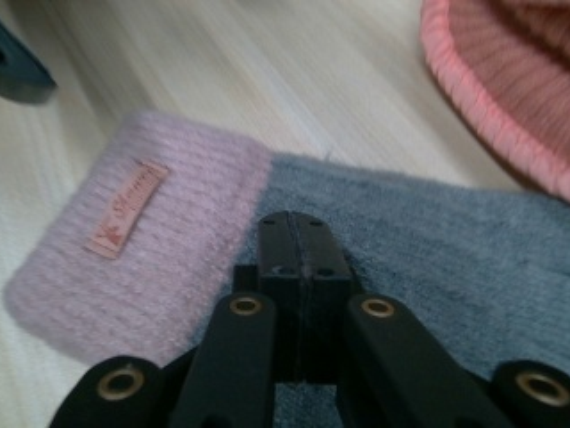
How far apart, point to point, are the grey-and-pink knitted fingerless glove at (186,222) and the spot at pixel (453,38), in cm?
About 11.0 cm.
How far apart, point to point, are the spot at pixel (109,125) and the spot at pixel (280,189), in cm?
About 7.2 cm.
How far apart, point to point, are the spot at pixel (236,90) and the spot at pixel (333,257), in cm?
About 9.3 cm.
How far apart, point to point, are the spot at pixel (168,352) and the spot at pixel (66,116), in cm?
About 10.0 cm.
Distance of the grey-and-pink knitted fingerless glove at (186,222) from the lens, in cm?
Its depth is about 12.8 cm.
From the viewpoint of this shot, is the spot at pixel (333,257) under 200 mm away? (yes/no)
Yes
